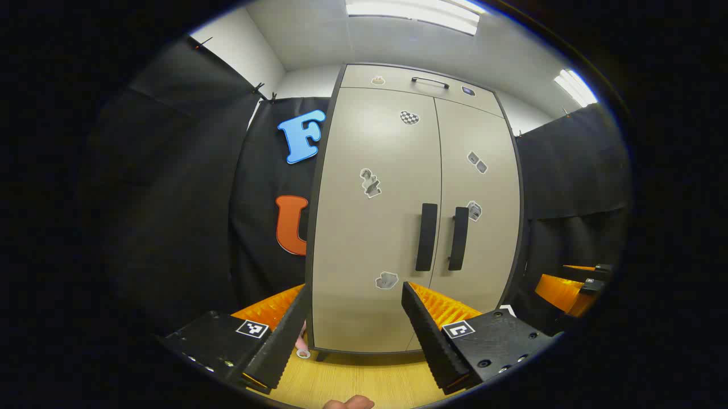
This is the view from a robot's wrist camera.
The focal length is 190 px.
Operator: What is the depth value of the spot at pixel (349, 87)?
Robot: 36.2 centimetres
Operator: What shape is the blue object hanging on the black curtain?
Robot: It is shaped like the letter F.
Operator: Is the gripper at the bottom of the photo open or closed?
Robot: The gripper is open, with a wide gap between its jaws.
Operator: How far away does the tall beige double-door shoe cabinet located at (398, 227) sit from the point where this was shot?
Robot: 33.4 centimetres
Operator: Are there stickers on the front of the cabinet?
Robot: Yes, several stickers are scattered over the front of the cabinet.
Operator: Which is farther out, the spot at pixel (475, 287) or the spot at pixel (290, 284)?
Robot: the spot at pixel (290, 284)
